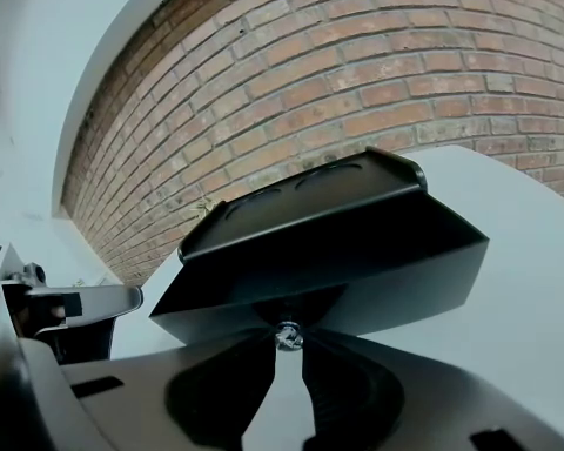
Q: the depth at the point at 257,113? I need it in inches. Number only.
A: 16.8
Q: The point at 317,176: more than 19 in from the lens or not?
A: No.
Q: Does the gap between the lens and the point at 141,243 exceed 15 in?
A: Yes.
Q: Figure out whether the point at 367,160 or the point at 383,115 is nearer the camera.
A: point at 367,160
